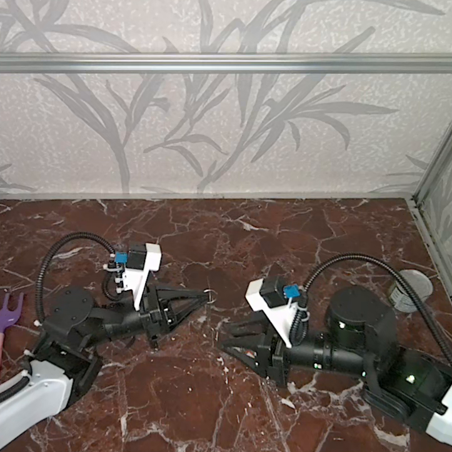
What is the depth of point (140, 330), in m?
0.670
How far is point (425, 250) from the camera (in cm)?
114.0
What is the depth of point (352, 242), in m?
1.154
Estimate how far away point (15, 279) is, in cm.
107.4
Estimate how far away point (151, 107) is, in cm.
107.3
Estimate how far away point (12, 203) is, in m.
1.233
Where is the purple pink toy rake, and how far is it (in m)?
(0, 320), 0.990 m
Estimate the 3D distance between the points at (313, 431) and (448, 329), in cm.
39.4
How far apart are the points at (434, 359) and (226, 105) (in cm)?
72.3
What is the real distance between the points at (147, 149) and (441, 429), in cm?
87.3
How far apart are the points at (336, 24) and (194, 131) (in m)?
0.386
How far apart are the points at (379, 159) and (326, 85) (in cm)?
29.1
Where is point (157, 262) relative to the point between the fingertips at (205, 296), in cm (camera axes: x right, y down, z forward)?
-7.0, -5.4, -5.4
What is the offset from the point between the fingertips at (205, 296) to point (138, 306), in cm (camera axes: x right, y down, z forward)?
-9.8, 1.0, -4.0
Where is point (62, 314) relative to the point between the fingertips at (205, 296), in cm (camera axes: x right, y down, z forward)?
-19.2, 1.1, -9.6
